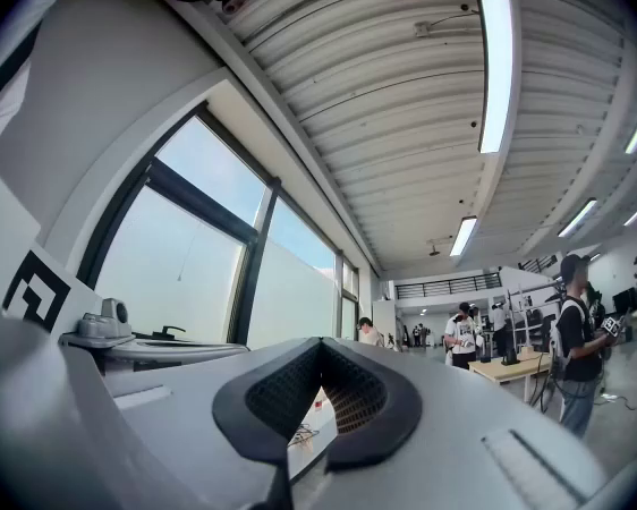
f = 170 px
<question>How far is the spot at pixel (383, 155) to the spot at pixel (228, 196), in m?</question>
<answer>1.480</answer>
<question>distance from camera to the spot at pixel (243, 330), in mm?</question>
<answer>1026</answer>
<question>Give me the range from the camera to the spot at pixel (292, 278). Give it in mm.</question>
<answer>1732</answer>
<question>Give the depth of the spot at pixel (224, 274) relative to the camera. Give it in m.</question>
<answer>1.070</answer>
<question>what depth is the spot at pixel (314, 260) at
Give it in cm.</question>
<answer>217.9</answer>
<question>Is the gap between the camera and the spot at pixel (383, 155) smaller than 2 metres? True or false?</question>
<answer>True</answer>
